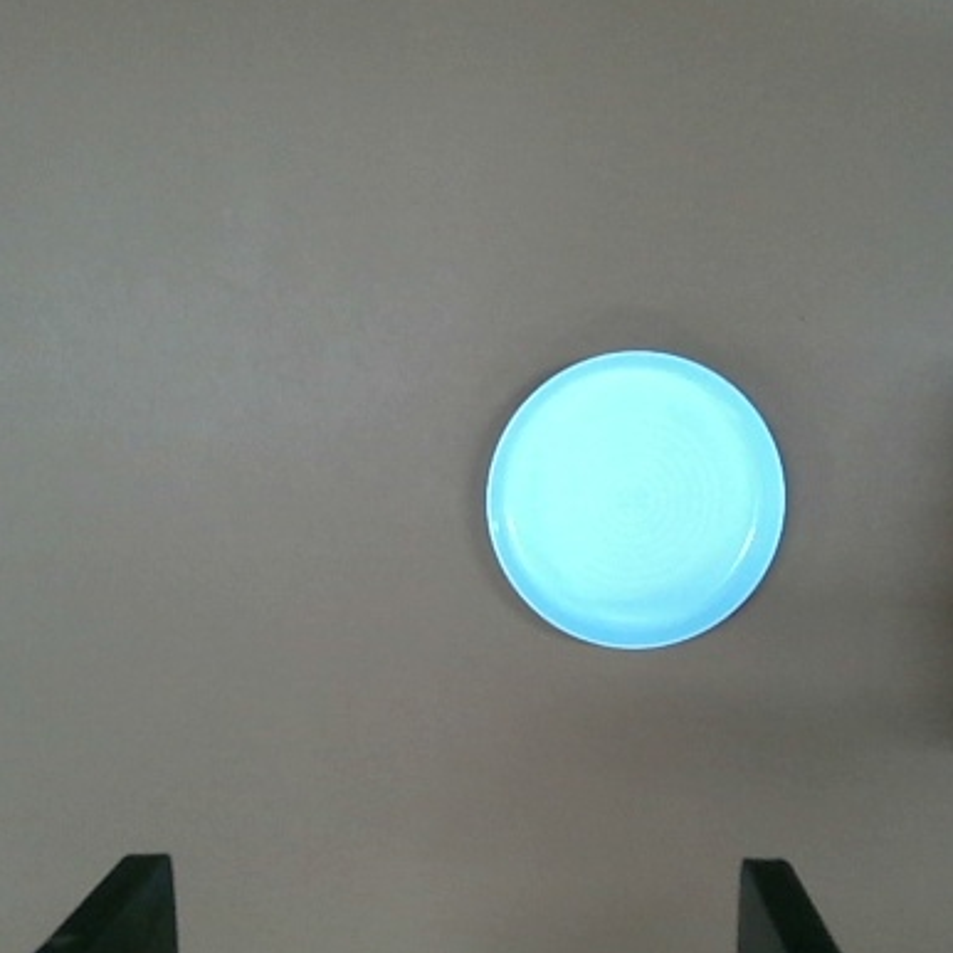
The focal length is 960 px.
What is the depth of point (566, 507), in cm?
61.4
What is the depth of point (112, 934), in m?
0.13
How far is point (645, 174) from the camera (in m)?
0.60
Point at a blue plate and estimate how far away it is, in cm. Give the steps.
Location: (638, 497)
Opposite edges: (635, 351), (635, 648)
Span in the image = 648 − 351 = 297 px
Actual span ≈ 18.7 cm
Depth = focal length × actual span ÷ span in the image = 960 × 18.7 ÷ 297 = 60.4 cm
